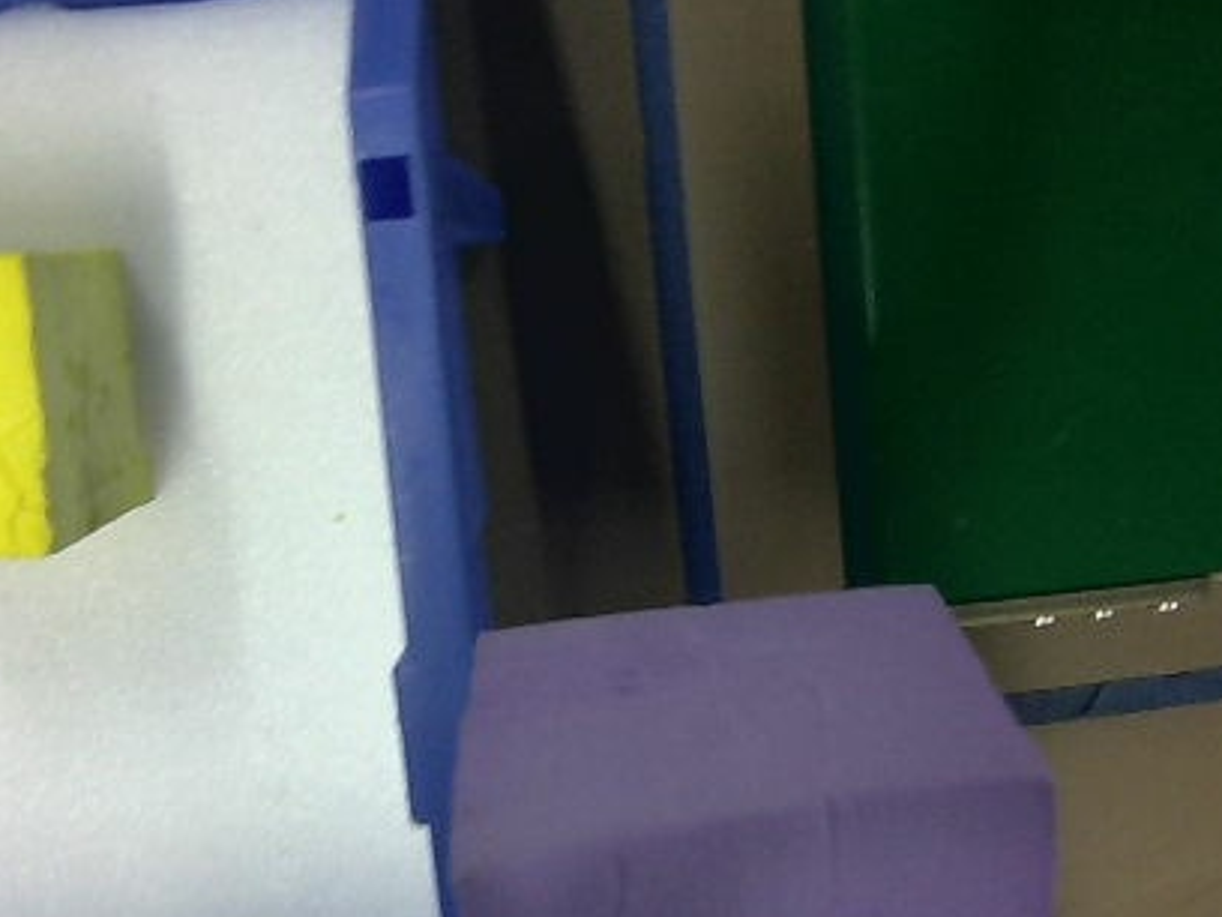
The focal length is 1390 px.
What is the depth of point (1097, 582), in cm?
31.0
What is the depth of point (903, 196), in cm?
29.7
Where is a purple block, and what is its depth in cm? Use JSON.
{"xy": [753, 897], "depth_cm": 12.0}
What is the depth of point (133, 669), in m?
0.355
